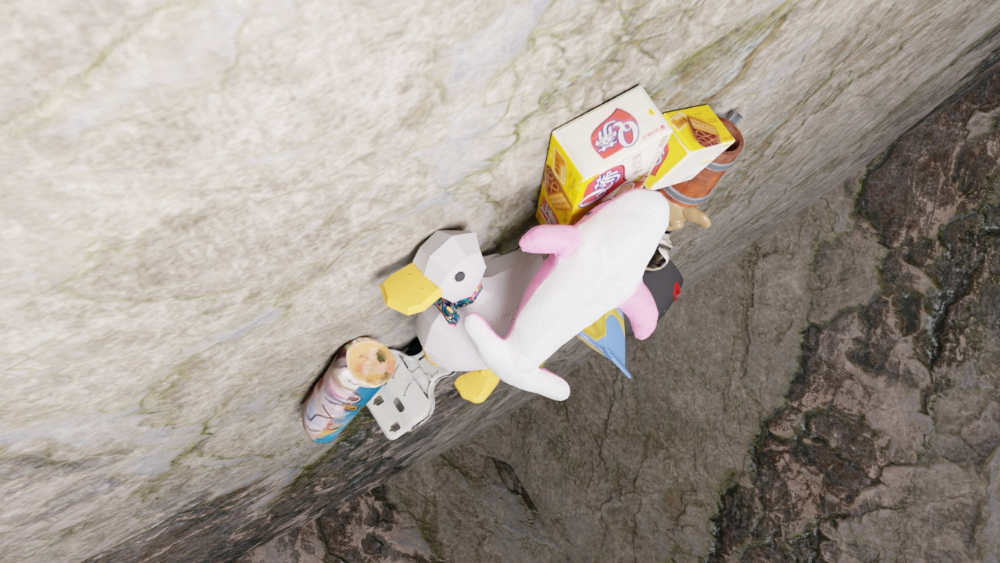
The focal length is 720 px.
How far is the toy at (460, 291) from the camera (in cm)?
87.0
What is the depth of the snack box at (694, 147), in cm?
89.4
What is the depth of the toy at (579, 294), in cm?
79.7
